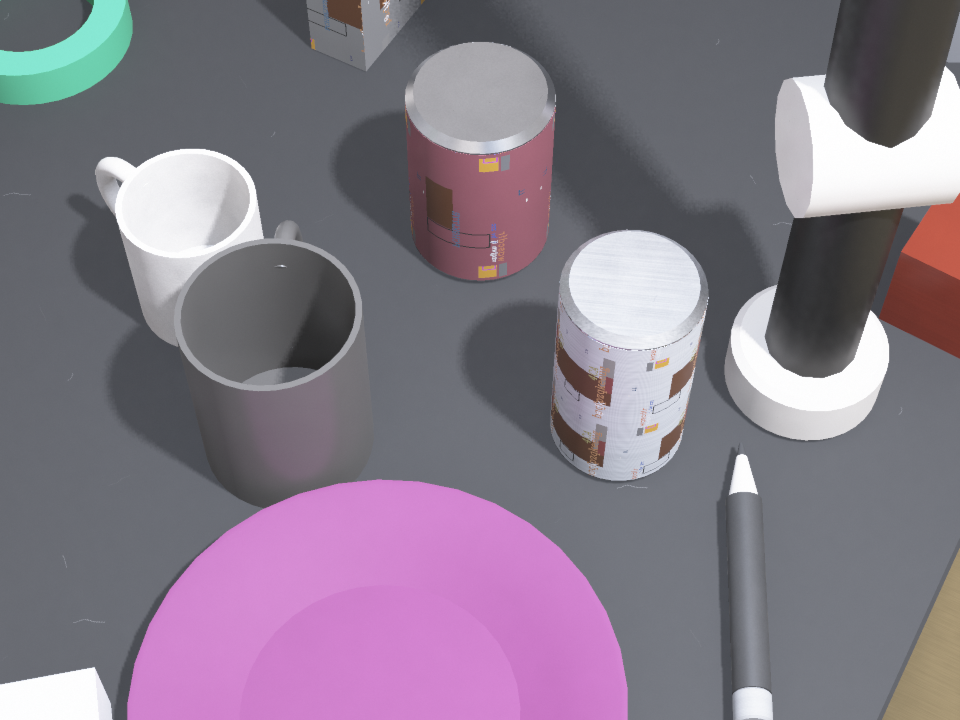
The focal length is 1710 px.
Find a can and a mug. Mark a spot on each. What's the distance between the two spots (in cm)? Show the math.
Can: pixel (480, 159), depth ≈ 82.0 cm
Mug: pixel (177, 221), depth ≈ 89.2 cm
Gap across the image ≈ 16.0 cm
Depth gap = 89.2 - 82.0 = 7.2 cm
Distance = √(gap across the image² + depth gap²) = √(16.0² + 7.2²) = 17.5 cm
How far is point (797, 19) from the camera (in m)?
1.015
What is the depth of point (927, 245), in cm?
84.8
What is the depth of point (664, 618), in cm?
79.7
